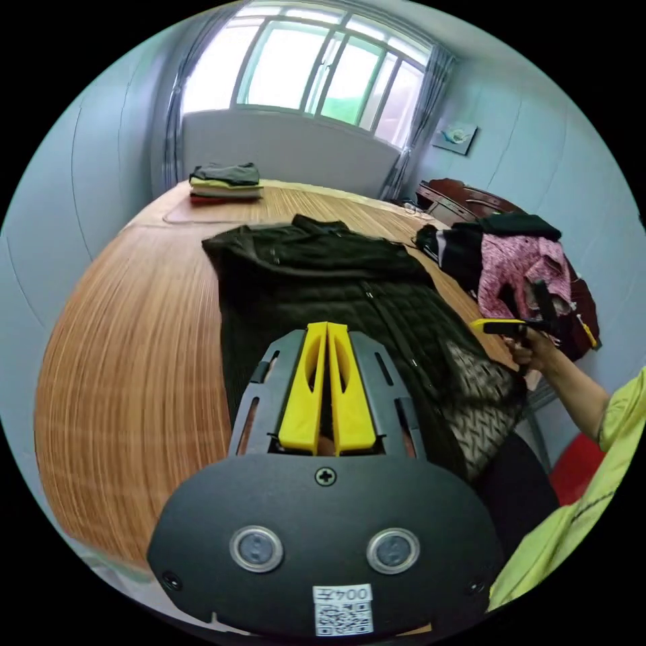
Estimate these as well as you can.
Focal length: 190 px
* **depth at the surface at (x=274, y=187):** 82.8 cm
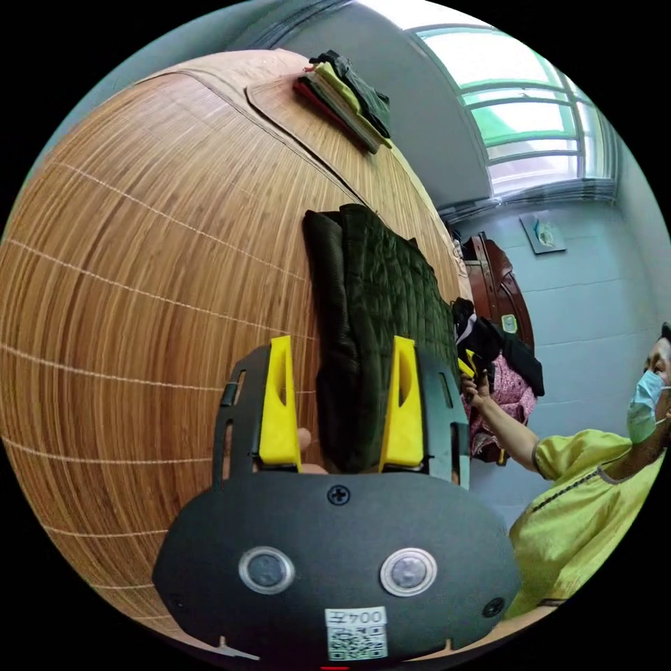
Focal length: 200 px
* **depth at the surface at (x=397, y=508):** 4.1 cm
